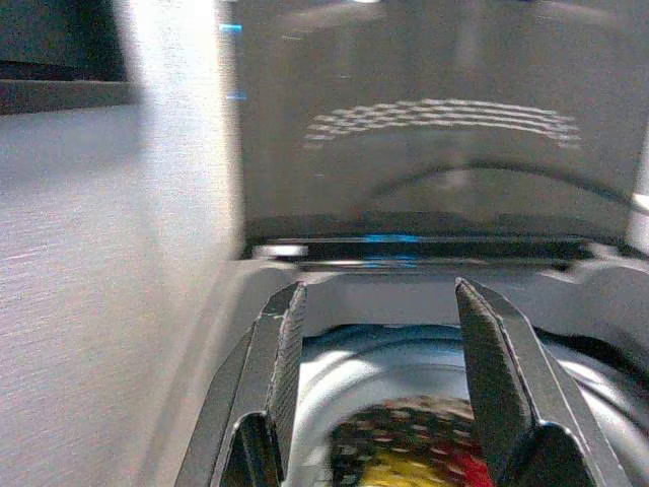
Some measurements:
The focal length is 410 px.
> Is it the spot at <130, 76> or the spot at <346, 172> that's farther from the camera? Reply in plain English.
Between the spot at <130, 76> and the spot at <346, 172>, the object deeper in the scene is the spot at <130, 76>.
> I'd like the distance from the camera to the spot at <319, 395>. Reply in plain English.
The spot at <319, 395> is at a depth of 47.6 cm.
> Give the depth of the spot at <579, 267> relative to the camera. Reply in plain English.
The camera sees the spot at <579, 267> at a depth of 42.6 cm.
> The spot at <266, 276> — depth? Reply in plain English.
From the lens, the spot at <266, 276> is about 41.5 cm away.
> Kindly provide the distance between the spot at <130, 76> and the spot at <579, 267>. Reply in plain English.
The spot at <130, 76> and the spot at <579, 267> are 57.1 cm apart.
